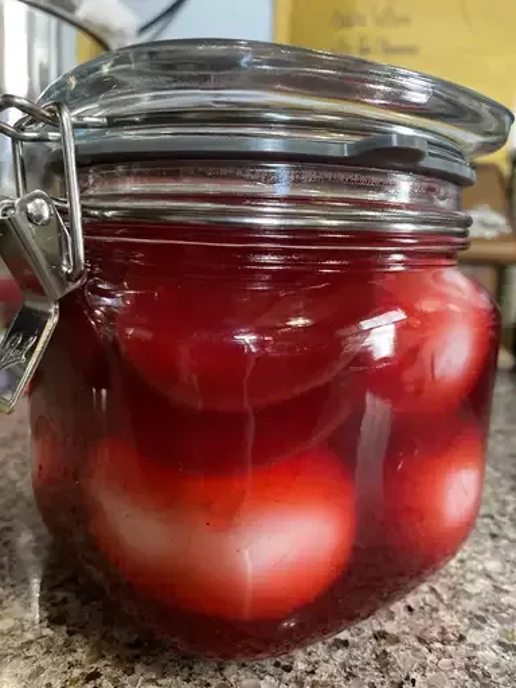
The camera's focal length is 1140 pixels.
distance camera to the point at (317, 156) = 24.8 centimeters
3D dist the jar rim @ (273, 92) to the red-stained egg @ (223, 531) = 9.8 centimeters
distance from camera to the jar neck = 25.1 centimeters
the red-stained egg @ (223, 531) observed depth = 24.8 centimeters
